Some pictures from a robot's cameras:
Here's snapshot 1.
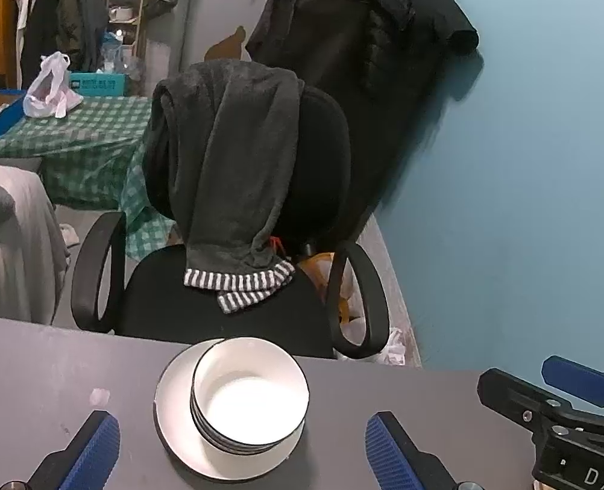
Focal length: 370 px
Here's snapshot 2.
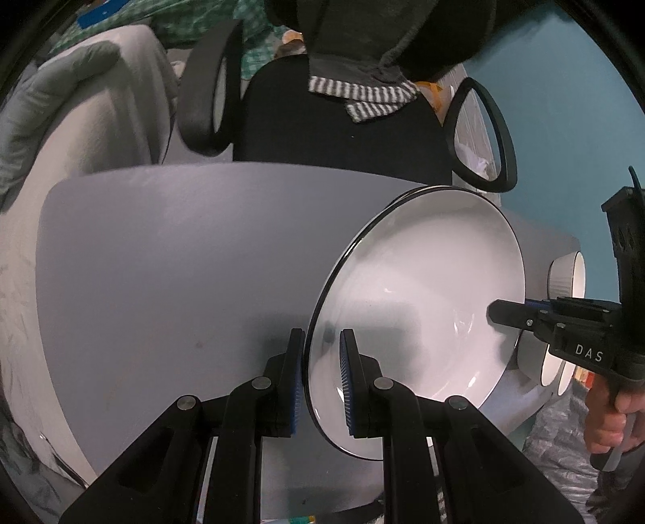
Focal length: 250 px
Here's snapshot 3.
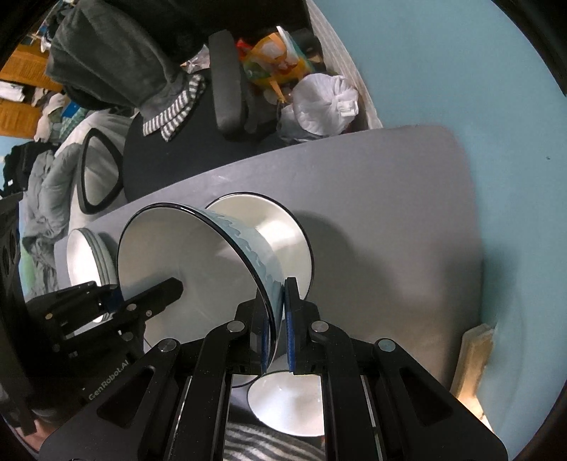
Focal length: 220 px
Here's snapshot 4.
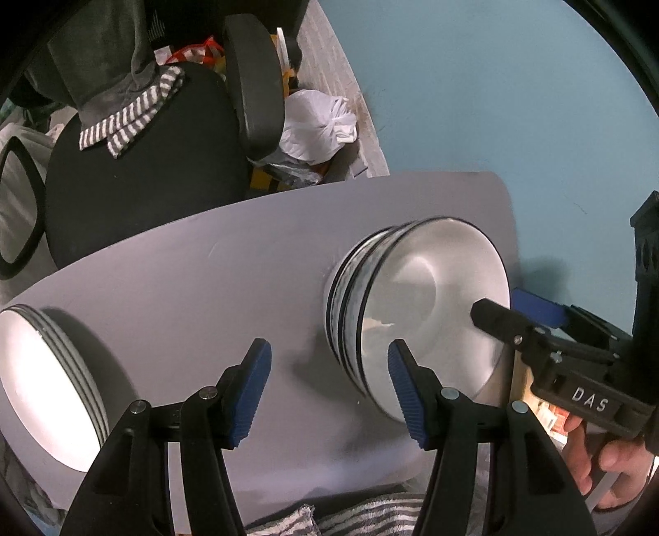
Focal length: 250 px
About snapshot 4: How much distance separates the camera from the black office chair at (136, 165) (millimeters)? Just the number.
316
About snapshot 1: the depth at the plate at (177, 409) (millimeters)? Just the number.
340
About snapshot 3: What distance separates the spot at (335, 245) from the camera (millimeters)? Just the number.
207
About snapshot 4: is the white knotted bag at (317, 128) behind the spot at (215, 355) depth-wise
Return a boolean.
true
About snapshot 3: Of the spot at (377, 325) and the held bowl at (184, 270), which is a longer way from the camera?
spot at (377, 325)
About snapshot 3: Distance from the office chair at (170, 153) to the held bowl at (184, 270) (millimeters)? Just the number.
489
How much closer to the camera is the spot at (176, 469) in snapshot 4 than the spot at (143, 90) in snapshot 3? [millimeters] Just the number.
288
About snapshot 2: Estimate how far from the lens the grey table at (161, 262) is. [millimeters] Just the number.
152
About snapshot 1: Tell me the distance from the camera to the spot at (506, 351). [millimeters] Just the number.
665
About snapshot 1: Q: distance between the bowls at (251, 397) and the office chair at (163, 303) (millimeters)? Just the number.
474
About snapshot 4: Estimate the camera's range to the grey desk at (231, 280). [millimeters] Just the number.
175
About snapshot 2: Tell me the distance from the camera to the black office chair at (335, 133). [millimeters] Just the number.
411
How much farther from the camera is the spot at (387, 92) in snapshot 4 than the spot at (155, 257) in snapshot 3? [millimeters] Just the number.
274
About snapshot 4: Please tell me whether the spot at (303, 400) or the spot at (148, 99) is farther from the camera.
spot at (148, 99)
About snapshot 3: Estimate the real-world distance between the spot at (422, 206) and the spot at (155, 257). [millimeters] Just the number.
239
